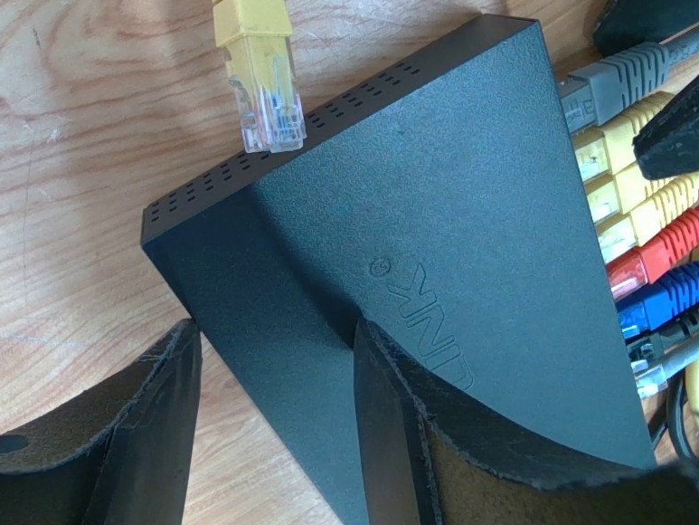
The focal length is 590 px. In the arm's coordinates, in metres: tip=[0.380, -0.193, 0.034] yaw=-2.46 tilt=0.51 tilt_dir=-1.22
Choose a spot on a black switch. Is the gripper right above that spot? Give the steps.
Black switch: pixel (427, 243)
Where the gripper would land: (277, 337)
Gap right in the image: about 0.037 m
Gap up in the image: about 0.024 m
Image right, in the arm's axes = (cos(yaw), sin(yaw)) = (cos(-2.46), sin(-2.46)) = (-0.777, -0.630)
Image up, in the arm's axes = (-sin(yaw), cos(yaw)) = (0.630, -0.777)
Move = gap right * image right + gap up * image up = 0.037 * (-0.777, -0.630) + 0.024 * (0.630, -0.777) = (-0.014, -0.042) m
Goal = tip + move = (0.380, -0.193) + (-0.014, -0.042) = (0.366, -0.235) m
Length of the move = sqrt((-0.014)^2 + (-0.042)^2) = 0.044 m
Lined up (within 0.02 m)? 0.044 >= 0.02, so no
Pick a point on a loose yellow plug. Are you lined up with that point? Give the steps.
Loose yellow plug: pixel (257, 67)
Where the gripper would land: (277, 337)
Gap right in the image: about -0.006 m
Gap up in the image: about 0.067 m
Image right, in the arm's axes = (cos(yaw), sin(yaw)) = (cos(-2.46), sin(-2.46)) = (-0.777, -0.630)
Image up, in the arm's axes = (-sin(yaw), cos(yaw)) = (0.630, -0.777)
Move = gap right * image right + gap up * image up = -0.006 * (-0.777, -0.630) + 0.067 * (0.630, -0.777) = (0.047, -0.048) m
Goal = tip + move = (0.380, -0.193) + (0.047, -0.048) = (0.427, -0.241) m
Length of the move = sqrt(0.047^2 + (-0.048)^2) = 0.067 m
Lined up (within 0.02 m)? 0.067 >= 0.02, so no
